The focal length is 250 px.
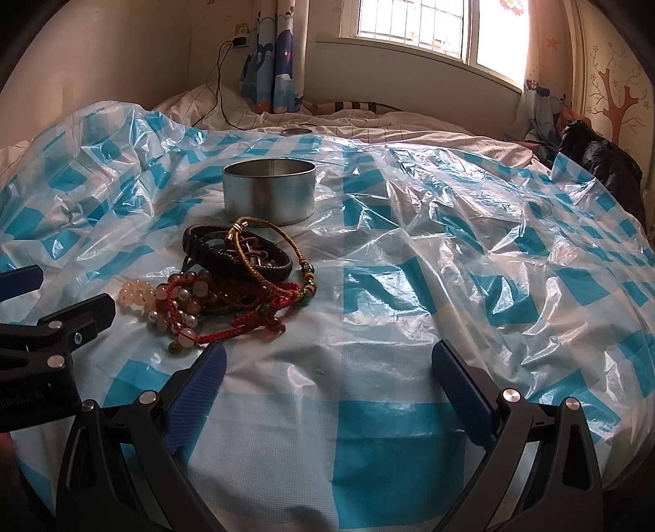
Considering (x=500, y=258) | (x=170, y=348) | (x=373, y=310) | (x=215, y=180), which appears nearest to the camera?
(x=170, y=348)

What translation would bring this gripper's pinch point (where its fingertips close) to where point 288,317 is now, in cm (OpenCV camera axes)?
(-2.4, -1.3, 0.8)

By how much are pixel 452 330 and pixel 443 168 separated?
0.477 metres

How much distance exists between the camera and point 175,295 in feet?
0.414

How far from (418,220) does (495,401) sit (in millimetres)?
218

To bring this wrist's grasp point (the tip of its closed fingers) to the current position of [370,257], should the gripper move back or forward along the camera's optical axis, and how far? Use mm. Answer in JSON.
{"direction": "forward", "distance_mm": 65}

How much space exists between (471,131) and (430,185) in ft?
3.358

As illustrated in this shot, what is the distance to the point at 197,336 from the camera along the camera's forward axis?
0.383ft

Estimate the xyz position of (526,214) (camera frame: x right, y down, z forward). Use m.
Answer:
(0.300, -0.092, 0.293)

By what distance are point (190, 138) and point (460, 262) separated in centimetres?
70.1

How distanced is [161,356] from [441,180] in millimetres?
426

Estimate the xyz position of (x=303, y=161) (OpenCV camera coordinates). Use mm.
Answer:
(-31, -130, 271)

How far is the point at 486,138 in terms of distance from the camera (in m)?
0.722

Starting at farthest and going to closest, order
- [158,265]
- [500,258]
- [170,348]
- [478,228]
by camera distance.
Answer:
[478,228], [500,258], [158,265], [170,348]

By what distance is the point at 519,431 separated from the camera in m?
0.044

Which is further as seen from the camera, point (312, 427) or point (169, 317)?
point (169, 317)

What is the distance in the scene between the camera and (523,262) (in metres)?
0.206

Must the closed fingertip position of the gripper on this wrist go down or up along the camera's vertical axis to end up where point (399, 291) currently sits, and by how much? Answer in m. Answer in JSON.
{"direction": "up", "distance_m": 0.025}

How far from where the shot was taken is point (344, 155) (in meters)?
0.482

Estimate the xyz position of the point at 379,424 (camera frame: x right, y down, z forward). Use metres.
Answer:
(0.020, 0.060, 0.087)

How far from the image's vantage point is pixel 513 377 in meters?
0.108

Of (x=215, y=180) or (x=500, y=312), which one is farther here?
(x=215, y=180)

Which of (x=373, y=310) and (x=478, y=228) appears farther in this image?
(x=478, y=228)

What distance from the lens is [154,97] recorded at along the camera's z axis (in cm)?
67.2

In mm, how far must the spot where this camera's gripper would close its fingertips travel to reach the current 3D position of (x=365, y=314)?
26

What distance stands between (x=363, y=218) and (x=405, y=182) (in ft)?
0.421

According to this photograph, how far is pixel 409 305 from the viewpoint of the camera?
14.6 centimetres
